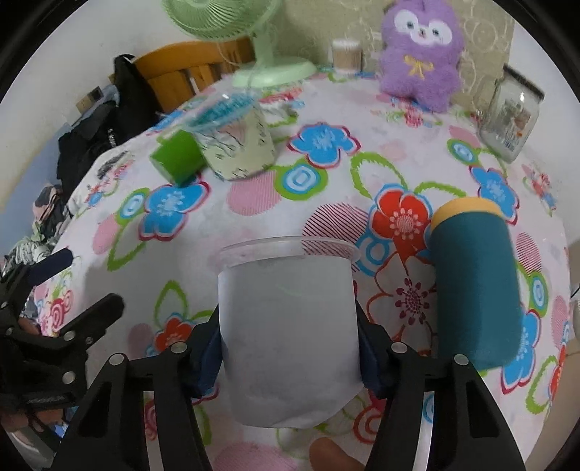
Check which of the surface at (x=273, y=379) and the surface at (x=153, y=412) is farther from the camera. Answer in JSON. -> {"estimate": "surface at (x=153, y=412)"}
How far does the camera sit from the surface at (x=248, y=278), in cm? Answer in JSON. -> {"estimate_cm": 8.4}
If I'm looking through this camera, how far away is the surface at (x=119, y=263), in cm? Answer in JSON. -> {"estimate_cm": 18.5}
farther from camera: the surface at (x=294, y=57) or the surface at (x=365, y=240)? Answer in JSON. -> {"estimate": "surface at (x=294, y=57)"}
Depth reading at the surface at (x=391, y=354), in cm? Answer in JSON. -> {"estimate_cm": 6.9}
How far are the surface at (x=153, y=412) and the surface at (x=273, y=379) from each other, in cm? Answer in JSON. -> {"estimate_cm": 14.0}
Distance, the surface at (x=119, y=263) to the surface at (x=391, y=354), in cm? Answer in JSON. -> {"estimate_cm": 24.6}
